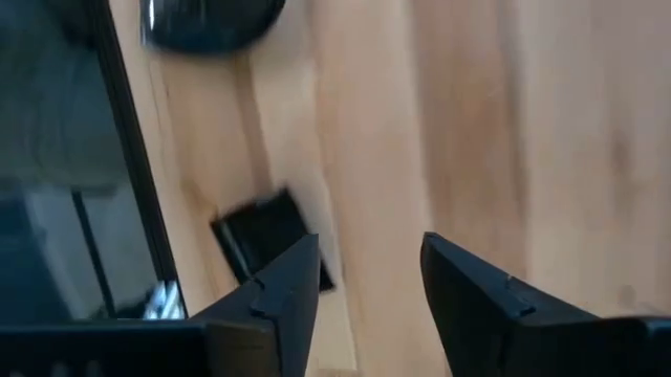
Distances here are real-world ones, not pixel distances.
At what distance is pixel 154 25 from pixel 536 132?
193 mm

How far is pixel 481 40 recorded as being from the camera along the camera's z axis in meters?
0.147

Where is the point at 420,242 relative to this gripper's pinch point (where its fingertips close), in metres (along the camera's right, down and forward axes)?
(0.031, 0.009, 0.068)

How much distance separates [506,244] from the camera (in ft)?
0.534

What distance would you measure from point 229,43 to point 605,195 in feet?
0.606

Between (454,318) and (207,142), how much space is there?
0.599 feet

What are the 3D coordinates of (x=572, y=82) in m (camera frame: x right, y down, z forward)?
(0.096, -0.044, 0.139)

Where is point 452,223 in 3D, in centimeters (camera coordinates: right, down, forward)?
(5.6, 1.7, 16.9)

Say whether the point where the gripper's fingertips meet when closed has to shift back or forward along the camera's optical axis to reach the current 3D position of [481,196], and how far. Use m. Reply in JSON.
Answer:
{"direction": "forward", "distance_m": 0.053}

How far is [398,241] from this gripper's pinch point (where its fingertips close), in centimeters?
7.6

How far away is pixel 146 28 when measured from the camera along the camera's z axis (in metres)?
0.178

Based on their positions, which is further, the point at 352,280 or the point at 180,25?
the point at 352,280

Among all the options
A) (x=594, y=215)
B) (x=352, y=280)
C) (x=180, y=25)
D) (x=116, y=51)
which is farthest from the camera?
(x=116, y=51)

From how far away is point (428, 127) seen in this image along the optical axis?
163mm

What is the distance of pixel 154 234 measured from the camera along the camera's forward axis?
24.6 centimetres

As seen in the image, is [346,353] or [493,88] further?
[346,353]

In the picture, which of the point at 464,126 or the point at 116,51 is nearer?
the point at 464,126

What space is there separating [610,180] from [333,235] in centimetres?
13.3

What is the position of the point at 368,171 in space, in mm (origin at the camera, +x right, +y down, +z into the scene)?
(14, -9, 179)

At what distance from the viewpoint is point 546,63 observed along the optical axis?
0.462ft

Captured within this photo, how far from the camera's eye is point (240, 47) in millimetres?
166

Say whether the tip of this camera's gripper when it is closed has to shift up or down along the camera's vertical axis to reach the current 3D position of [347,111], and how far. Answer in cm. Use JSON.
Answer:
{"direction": "up", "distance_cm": 5.9}

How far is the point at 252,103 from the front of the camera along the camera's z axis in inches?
7.65

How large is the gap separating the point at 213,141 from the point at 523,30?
175 millimetres

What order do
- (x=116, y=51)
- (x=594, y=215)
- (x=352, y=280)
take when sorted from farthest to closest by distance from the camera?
(x=116, y=51) → (x=352, y=280) → (x=594, y=215)

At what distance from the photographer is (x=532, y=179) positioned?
152 mm

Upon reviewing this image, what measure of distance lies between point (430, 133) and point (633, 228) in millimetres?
95
